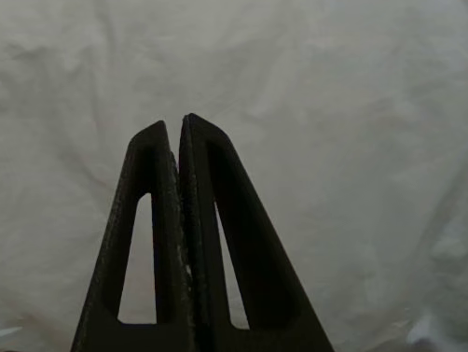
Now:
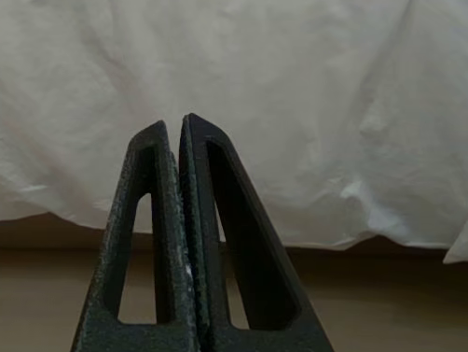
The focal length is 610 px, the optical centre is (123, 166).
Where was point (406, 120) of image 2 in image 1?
out of view
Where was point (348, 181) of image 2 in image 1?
[416, 320]
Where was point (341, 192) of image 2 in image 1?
[408, 336]
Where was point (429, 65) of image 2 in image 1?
out of view
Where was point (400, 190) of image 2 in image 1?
out of view
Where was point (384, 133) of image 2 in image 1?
[465, 259]
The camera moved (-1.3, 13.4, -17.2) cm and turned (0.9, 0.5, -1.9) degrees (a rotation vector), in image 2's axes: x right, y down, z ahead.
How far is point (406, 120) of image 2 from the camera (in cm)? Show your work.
Match in image 1: out of view, so can't triangulate
Estimated depth ≈ 67.2 cm
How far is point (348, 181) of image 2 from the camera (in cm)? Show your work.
Match in image 1: (416, 320)
Lens distortion: small
Corrected for the turn = (416, 320) rotated by (-0.9, -0.5, 1.9) degrees = (405, 339)
Parallax in y = 339 - 181 = 158 px
Pixels from centre = 339 - 166 = 173 px
Depth = (focal length · move down - pixels from centre · move ahead) / parallax = (610 · 13.4 - 173 · (-17.2)) / 158 = (8174 - (-2975.6)) / 158 = 11149.6 / 158 = 70.6 cm
